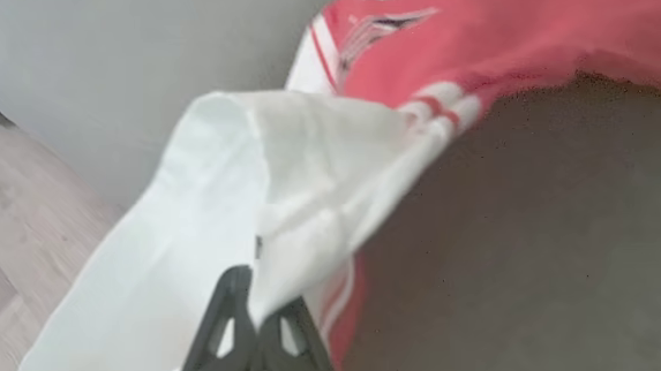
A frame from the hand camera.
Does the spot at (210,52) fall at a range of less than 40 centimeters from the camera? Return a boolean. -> false
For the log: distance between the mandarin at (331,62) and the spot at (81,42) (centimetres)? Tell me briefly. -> The camera can't see the mandarin from here.
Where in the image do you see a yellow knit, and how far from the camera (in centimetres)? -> I can't find the yellow knit in this picture.
